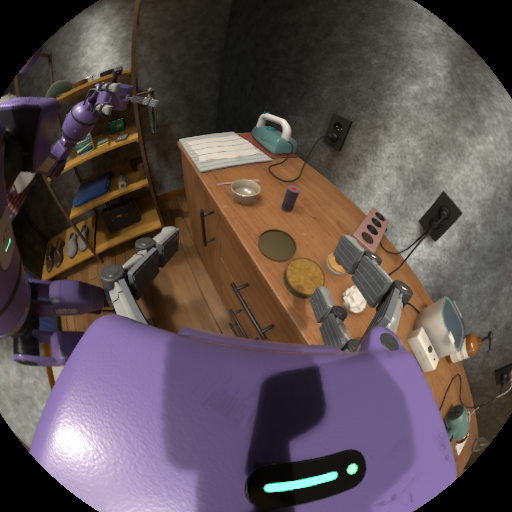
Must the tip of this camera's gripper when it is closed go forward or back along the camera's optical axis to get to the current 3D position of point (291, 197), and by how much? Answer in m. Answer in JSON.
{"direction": "forward", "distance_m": 0.268}

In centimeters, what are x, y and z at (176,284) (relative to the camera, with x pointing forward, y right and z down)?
(111.6, -52.9, 19.0)

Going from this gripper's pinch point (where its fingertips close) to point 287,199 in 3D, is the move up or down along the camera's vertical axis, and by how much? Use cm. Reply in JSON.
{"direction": "up", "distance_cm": 13.8}

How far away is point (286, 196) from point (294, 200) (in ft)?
0.072

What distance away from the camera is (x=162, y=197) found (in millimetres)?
1518

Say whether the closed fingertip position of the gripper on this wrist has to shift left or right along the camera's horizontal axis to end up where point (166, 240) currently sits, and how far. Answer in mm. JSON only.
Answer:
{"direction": "left", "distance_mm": 61}

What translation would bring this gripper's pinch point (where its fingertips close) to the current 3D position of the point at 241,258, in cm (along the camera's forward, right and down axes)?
(30.6, -3.5, 0.7)

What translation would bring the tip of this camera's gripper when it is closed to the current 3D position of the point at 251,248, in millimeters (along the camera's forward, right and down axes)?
(224, -8, -15)

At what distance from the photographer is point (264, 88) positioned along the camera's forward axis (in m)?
0.637

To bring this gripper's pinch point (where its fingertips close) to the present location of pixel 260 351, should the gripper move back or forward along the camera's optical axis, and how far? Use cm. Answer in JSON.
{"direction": "back", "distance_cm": 11.5}

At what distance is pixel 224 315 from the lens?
1058mm

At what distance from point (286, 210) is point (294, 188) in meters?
0.063

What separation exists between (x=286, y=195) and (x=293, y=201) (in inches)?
0.92

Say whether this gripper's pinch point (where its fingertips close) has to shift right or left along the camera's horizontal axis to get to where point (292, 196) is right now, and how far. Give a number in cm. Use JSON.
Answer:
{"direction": "right", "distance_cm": 8.8}

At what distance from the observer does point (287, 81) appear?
516 mm

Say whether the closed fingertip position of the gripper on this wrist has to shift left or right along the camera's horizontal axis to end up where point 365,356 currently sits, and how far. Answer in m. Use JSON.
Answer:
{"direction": "right", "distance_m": 0.027}

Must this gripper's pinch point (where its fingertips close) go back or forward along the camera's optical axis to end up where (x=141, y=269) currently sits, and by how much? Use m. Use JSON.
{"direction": "back", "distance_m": 0.062}

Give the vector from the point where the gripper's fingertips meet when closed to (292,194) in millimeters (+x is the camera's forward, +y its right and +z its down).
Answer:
(261, 88, -146)

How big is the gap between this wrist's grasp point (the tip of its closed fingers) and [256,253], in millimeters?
219

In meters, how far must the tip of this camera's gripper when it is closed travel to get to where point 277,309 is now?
0.255
